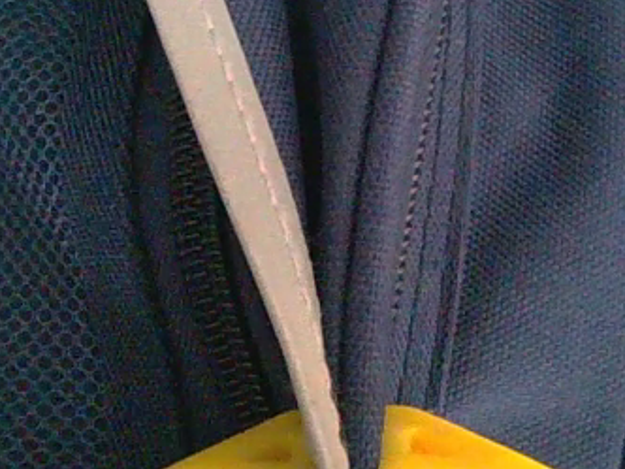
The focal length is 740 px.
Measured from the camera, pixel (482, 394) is 3.7 inches away.
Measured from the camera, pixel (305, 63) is 3.4 inches away.
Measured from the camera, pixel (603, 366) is 3.9 inches away.
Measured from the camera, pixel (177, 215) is 3.9 inches away.
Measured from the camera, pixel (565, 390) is 3.8 inches away.
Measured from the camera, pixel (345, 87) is 3.3 inches away.
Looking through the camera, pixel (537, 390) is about 3.7 inches away.
